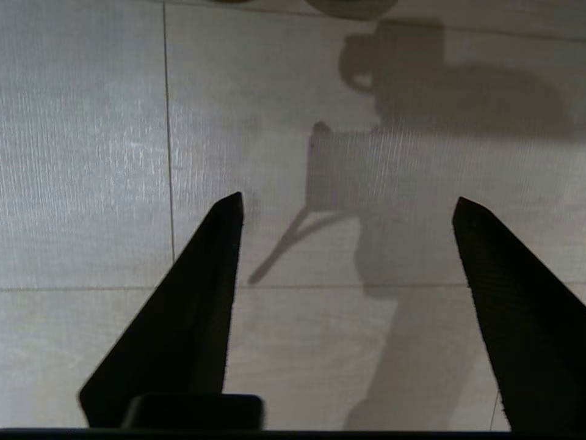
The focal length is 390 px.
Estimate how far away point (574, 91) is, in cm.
28.9
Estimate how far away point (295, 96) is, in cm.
26.4
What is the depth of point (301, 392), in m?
0.33
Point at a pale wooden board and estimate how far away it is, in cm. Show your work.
Pixel: (552, 129)
Edge pixels: (438, 30), (438, 282)
Apparent span = 282 - 30 = 252 px
Actual span ≈ 18.7 cm
Distance from the camera = focal length × actual span / apparent span = 390 × 18.7 / 252 = 28.9 cm
